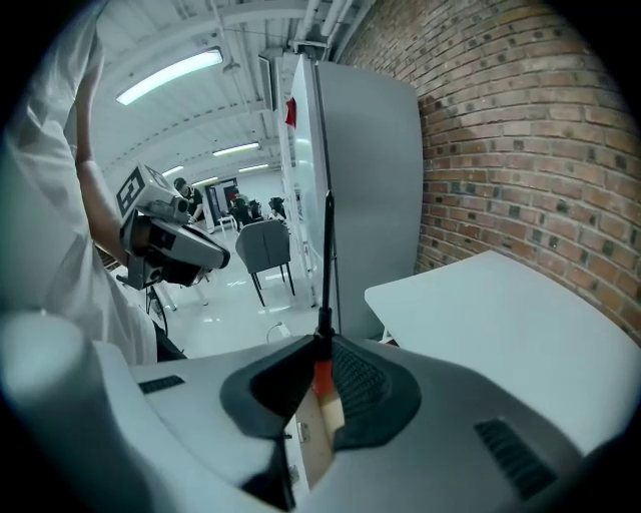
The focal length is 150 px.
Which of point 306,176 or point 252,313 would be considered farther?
point 252,313

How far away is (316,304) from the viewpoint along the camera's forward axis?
4.634 feet

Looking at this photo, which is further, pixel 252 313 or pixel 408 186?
pixel 252 313

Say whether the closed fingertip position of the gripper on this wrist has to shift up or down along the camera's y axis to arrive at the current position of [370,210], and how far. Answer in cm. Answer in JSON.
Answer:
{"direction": "up", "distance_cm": 26.8}

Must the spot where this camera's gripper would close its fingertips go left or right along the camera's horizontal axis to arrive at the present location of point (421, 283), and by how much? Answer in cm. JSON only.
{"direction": "right", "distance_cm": 24.1}

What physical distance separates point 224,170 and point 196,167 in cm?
94.4

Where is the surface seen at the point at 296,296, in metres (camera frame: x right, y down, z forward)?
(-0.282, 0.364, 1.546)

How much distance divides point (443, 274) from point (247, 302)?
1.677 metres

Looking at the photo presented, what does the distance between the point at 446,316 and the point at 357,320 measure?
2.195ft

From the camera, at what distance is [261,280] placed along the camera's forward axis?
6.251 ft

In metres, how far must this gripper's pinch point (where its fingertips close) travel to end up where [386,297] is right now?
0.240

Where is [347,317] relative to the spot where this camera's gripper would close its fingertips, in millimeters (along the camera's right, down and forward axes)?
(137, 261, 710)

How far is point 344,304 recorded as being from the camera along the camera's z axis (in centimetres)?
77.0

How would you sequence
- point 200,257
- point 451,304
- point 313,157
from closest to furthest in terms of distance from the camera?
point 200,257
point 451,304
point 313,157

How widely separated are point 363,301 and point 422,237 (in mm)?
515

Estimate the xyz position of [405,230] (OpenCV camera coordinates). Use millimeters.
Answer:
(412, -154, 707)

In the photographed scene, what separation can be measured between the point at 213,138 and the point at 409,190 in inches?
176.35

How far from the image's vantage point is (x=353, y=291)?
0.754 m

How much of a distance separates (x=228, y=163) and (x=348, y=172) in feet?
14.322

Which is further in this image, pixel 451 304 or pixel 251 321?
pixel 251 321

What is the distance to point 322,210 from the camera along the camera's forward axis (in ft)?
1.806

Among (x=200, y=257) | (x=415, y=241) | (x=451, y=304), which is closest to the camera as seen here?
(x=200, y=257)

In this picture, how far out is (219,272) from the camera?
2.245m

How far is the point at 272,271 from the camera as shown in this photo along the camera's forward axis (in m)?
2.116

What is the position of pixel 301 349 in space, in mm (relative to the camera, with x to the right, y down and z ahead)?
(-15, 59, 93)

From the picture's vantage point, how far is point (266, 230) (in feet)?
3.624

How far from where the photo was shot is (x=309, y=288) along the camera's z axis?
131.6cm
